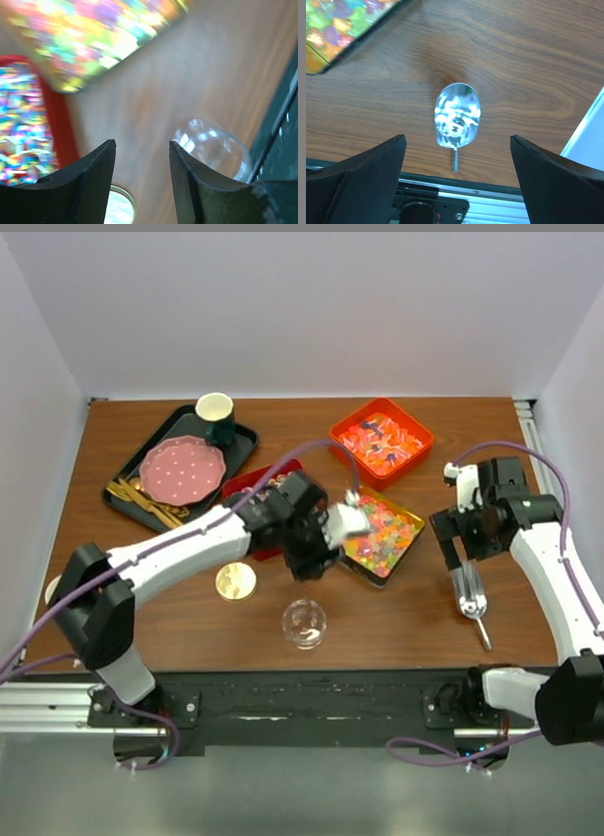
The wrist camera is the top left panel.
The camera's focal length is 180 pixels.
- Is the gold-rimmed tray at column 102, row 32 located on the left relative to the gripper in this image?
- Yes.
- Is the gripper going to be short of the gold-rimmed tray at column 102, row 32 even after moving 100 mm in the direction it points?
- Yes.
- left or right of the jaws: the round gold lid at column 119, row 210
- Left.
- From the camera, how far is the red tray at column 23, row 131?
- 236 mm.
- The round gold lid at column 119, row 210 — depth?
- 273 mm.
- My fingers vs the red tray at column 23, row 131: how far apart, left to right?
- Left by 161 mm.
